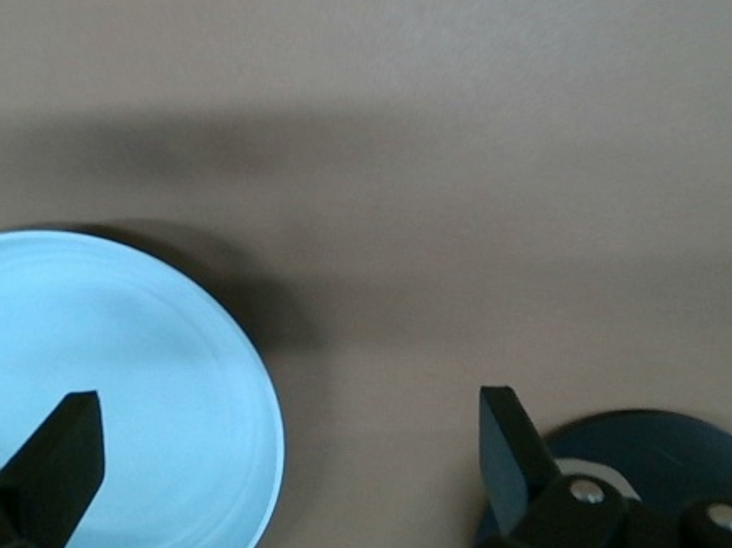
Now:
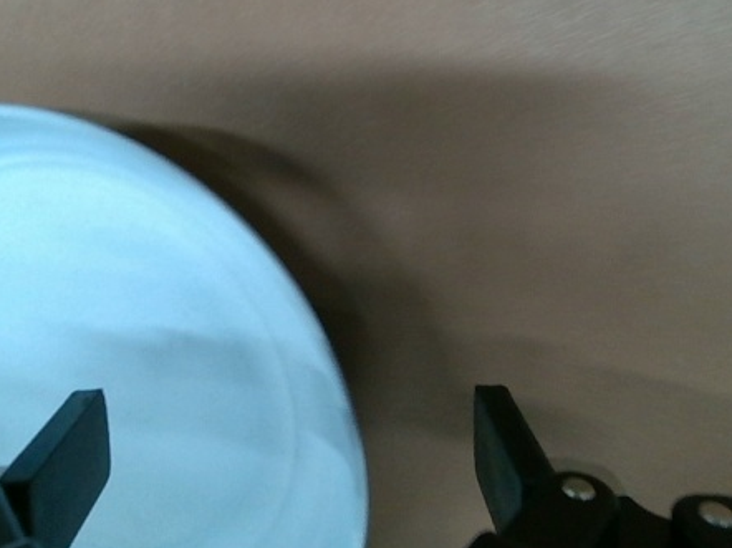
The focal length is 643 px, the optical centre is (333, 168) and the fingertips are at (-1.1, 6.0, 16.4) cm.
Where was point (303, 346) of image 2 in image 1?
[218, 327]
